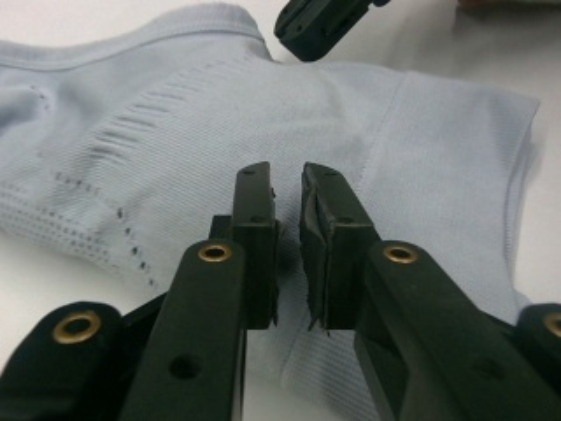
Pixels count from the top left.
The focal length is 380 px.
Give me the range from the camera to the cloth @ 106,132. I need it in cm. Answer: 14.4 centimeters
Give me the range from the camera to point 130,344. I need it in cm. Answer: 6.5 centimeters
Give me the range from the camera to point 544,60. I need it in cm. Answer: 21.8 centimeters
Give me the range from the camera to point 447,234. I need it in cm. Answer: 12.8 centimeters
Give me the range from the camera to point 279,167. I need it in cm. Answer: 13.0 centimeters
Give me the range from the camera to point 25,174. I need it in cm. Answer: 14.7 centimeters
